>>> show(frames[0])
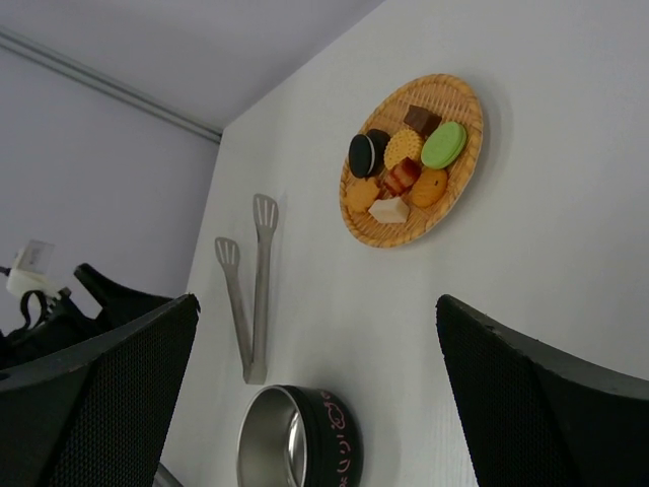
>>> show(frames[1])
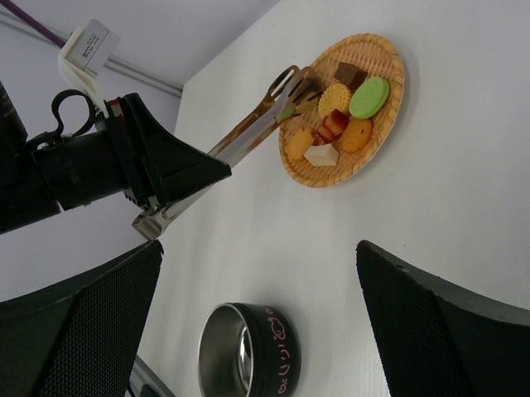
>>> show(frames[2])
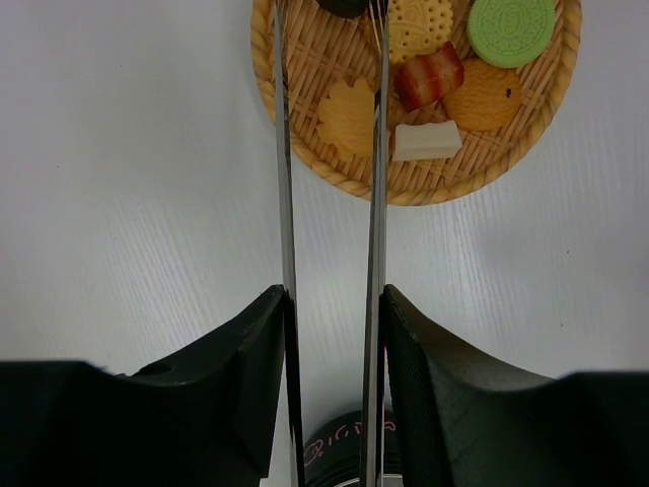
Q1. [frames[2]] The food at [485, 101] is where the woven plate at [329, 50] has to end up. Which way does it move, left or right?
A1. right

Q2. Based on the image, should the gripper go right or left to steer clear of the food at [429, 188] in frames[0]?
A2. left

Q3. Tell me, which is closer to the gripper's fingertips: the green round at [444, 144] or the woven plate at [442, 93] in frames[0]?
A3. green round

